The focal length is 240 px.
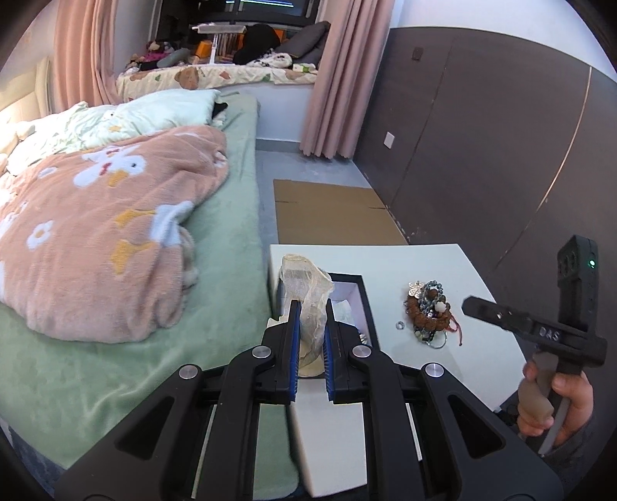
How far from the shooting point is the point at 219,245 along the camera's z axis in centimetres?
36.5

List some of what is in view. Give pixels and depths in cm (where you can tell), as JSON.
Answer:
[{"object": "black open box", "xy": [364, 305], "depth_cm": 27.1}, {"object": "crumpled clear plastic bag", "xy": [306, 285]}, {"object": "dark wall panel", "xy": [482, 135], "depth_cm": 68.5}, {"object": "green sheet", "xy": [216, 239], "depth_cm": 37.3}, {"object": "small ring", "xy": [399, 326]}, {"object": "white table", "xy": [424, 270], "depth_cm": 41.5}]

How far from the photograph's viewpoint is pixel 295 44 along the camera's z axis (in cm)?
136.9

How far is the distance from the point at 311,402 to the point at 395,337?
0.151m

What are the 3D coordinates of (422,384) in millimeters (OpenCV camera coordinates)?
(35, 42, 57)

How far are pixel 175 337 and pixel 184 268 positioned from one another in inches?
3.83

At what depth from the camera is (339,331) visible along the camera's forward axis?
0.089 m

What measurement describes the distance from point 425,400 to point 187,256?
33.0 cm

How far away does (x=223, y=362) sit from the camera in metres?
0.237

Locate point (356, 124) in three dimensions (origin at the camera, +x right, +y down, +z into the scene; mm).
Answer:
(348, -904, 1555)

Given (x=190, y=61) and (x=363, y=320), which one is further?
(x=190, y=61)

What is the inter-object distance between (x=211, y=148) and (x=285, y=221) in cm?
66.5

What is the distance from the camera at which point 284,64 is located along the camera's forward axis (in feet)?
4.440

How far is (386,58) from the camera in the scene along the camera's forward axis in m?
1.217

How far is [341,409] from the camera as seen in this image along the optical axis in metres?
0.220

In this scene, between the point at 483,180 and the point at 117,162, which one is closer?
the point at 117,162

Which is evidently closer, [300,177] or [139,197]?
[139,197]

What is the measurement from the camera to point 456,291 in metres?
0.388
